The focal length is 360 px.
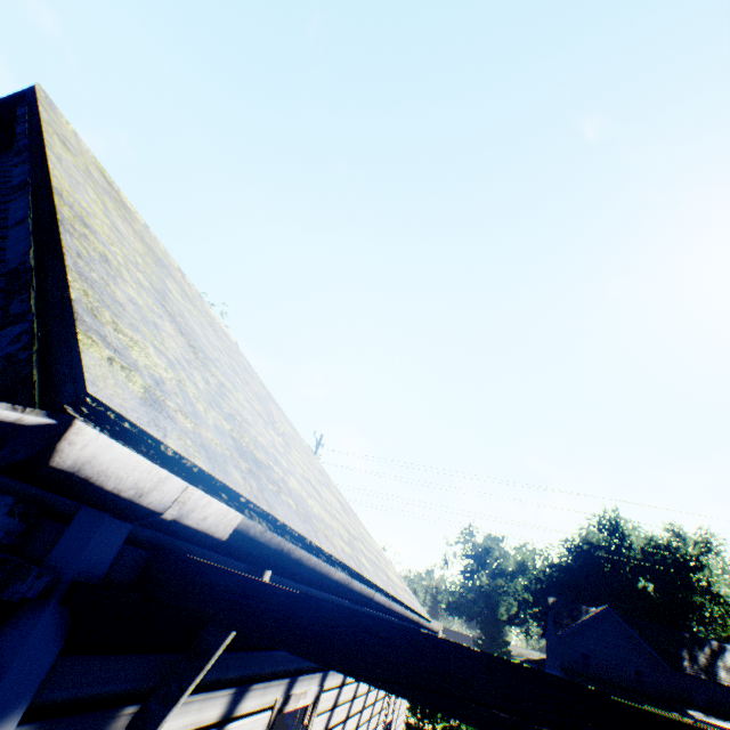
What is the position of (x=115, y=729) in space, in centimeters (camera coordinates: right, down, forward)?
(-94, 138, 138)

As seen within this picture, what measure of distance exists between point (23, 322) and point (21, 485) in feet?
2.11

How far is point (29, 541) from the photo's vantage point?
4.21 feet

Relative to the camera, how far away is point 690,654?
133 ft

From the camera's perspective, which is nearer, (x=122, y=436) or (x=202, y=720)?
(x=122, y=436)

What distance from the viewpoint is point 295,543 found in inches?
84.6

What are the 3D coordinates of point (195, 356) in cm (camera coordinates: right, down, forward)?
(-125, -6, 269)

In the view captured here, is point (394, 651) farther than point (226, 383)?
No

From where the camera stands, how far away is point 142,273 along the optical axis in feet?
9.55

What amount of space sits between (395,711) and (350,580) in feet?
22.7

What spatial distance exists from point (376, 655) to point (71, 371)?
1.20 metres

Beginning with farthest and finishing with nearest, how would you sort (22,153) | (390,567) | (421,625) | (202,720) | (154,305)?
1. (390,567)
2. (421,625)
3. (22,153)
4. (154,305)
5. (202,720)

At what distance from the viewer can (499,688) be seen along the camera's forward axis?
1.00m

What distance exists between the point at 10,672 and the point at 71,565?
0.27 meters

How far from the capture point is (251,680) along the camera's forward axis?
2.22 m

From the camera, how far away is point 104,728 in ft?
4.37

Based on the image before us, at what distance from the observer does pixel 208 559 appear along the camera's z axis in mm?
1771

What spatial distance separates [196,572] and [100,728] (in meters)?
0.63

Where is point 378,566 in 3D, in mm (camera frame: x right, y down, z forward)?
(190, 2909, 5273)

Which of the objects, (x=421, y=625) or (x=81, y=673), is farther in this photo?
(x=421, y=625)

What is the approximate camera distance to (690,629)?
45812 millimetres

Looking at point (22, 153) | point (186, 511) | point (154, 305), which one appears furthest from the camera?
point (22, 153)

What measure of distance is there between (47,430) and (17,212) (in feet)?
7.60
